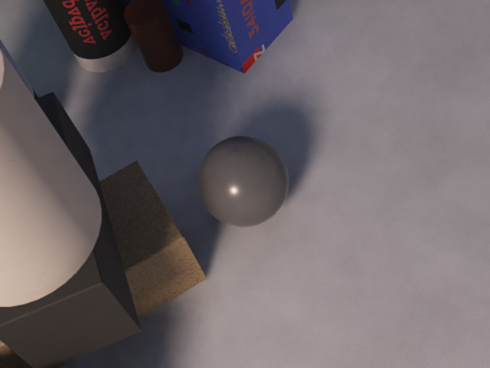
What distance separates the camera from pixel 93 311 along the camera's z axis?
0.383 meters

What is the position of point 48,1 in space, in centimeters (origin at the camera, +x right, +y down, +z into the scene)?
(-13.8, -12.8, 54.9)

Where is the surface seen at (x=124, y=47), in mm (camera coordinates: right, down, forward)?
(-92, -103, 596)

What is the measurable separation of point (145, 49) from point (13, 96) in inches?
10.72

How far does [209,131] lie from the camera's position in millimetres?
549

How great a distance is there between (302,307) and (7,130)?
22.2 cm

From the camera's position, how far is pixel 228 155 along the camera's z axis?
0.462 metres

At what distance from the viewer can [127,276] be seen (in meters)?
0.441

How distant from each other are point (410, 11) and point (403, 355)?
26.3 cm

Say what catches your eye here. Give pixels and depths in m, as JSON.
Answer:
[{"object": "cylinder", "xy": [154, 34], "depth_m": 0.559}]

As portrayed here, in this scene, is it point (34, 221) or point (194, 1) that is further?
point (194, 1)

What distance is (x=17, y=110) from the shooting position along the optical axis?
31.0 cm

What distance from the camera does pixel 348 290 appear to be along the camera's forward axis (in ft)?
1.509

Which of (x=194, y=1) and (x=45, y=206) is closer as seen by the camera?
(x=45, y=206)

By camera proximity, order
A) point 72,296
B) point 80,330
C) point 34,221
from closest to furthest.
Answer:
point 34,221, point 72,296, point 80,330

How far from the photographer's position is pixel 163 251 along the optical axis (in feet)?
1.447

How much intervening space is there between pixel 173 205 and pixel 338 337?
0.476 feet

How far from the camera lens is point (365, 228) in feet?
1.576
